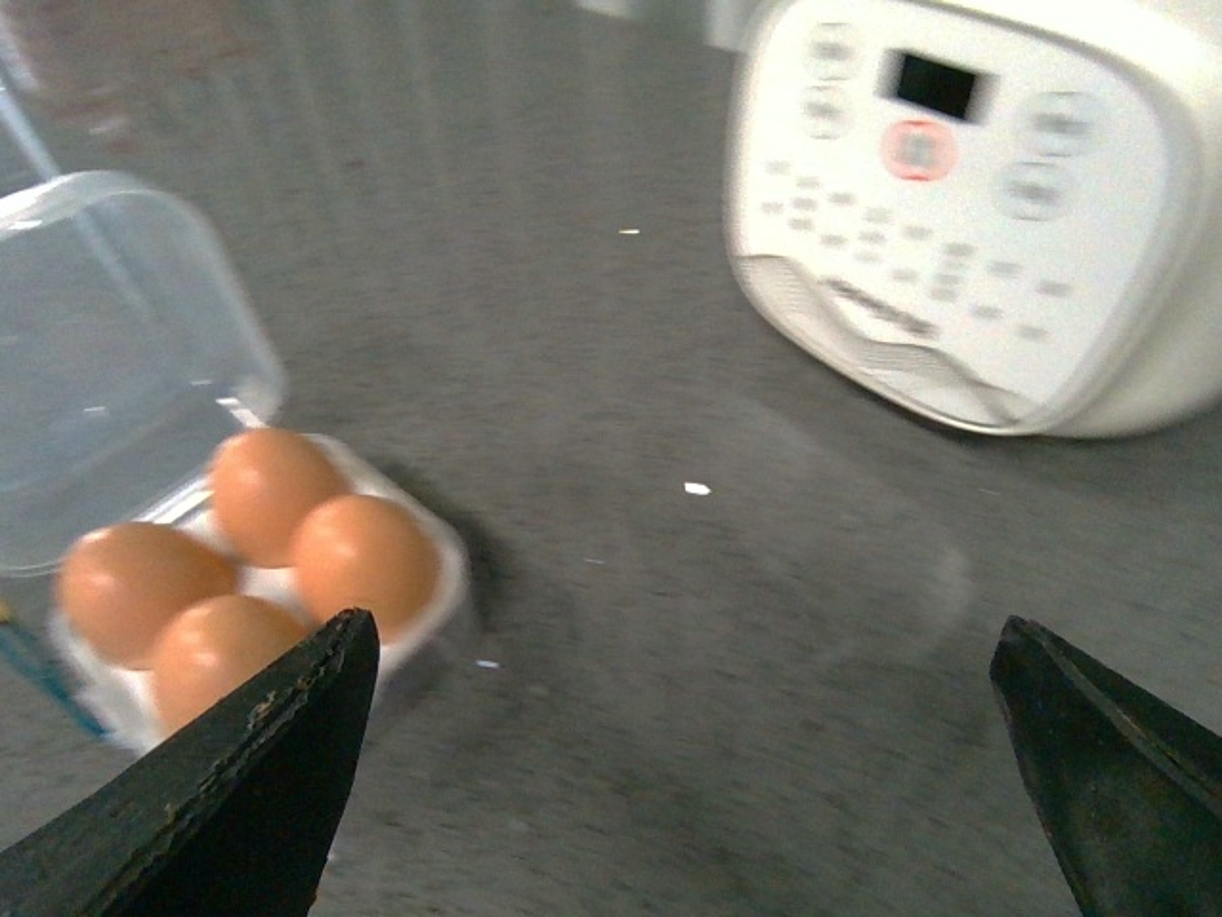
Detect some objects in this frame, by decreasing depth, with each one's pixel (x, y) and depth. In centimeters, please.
brown egg: [264, 482], 23.4 cm
white rice cooker: [986, 216], 22.4 cm
brown egg: [369, 553], 21.4 cm
brown egg: [119, 585], 21.1 cm
brown egg: [218, 644], 19.3 cm

